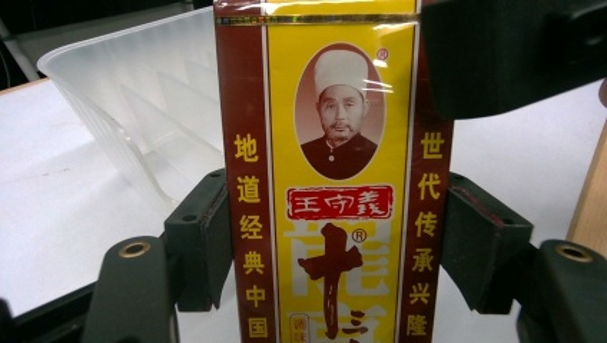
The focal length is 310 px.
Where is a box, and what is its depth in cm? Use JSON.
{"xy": [338, 137], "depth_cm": 7.2}
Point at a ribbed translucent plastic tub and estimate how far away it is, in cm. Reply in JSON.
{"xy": [133, 76], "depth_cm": 22.8}
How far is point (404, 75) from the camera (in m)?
0.068
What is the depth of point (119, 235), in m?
0.205
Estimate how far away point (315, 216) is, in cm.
7.8
